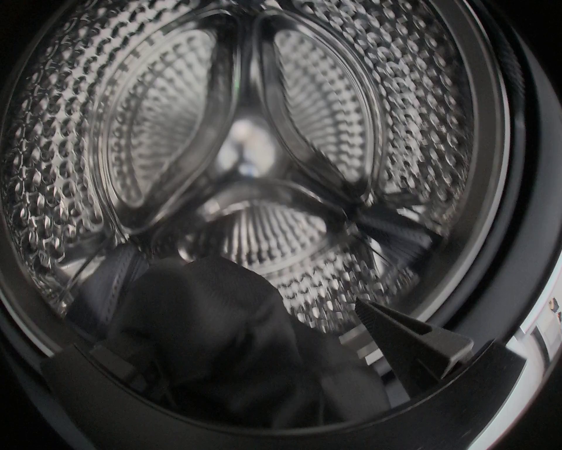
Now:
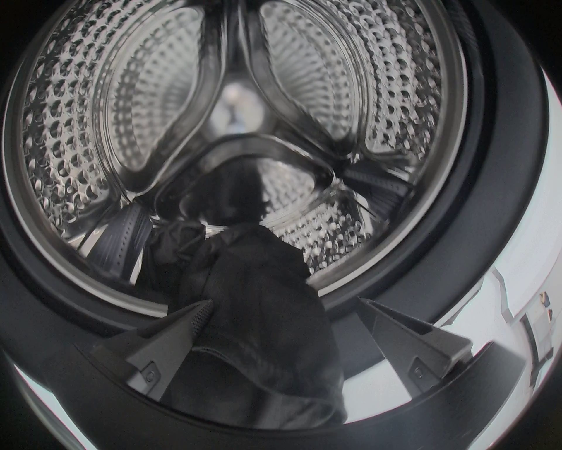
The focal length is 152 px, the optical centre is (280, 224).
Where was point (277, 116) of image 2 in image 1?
[289, 156]
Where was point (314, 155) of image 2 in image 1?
[326, 198]
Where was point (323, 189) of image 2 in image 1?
[335, 233]
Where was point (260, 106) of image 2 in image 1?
[272, 145]
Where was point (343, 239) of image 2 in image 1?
[358, 291]
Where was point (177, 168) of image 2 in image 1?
[179, 206]
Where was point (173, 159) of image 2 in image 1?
[176, 196]
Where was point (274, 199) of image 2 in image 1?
[281, 243]
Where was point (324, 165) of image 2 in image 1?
[336, 209]
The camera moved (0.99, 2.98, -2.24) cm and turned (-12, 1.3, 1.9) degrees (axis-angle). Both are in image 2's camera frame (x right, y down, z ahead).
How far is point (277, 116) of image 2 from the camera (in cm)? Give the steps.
In image 1: (289, 156)
Lens distortion: too large to triangulate
Estimated depth ≈ 20.7 cm
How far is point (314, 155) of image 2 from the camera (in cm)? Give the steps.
In image 1: (326, 198)
Lens distortion: small
Without the rotation = (326, 198) rotated by (12, -1.3, -1.9) degrees = (323, 162)
Shift in x = 323 - 314 = 9 px, too small to triangulate
Estimated depth ≈ 27.5 cm
